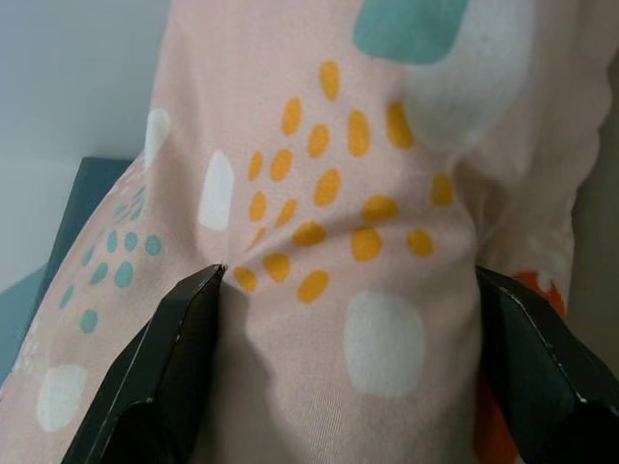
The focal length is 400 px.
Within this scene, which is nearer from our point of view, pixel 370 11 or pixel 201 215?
pixel 370 11

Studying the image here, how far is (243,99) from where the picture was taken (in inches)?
4.17

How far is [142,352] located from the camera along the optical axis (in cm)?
7.2

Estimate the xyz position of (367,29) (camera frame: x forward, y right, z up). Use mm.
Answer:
(80, 12, 42)

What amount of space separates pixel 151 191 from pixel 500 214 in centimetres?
11.3

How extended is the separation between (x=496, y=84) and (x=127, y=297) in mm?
111

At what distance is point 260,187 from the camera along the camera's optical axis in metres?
0.095

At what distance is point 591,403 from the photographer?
0.214 ft

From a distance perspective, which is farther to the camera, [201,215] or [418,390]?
[201,215]

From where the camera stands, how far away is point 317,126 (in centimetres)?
8.3

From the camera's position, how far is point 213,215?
0.122m

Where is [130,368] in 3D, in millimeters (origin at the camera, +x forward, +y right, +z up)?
(70, -32, -24)

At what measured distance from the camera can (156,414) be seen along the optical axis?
7.6cm

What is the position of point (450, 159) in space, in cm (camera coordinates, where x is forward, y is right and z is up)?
(8.4, 3.0, 1.6)

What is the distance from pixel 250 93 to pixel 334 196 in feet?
0.141

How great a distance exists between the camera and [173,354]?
0.074 metres

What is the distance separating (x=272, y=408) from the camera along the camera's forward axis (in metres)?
0.084

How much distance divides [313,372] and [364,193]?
0.038 meters

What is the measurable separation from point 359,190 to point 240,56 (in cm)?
6.0

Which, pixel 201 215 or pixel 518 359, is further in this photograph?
pixel 201 215
